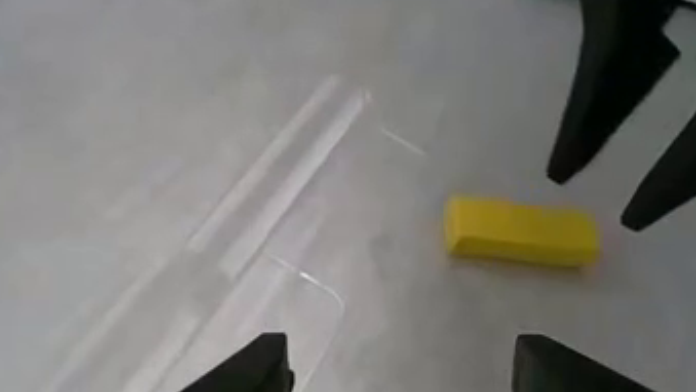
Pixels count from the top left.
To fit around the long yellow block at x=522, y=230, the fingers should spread 1.2 inches.
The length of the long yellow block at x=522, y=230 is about 3.1 inches.
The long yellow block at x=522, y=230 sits 12.7 inches from the camera.
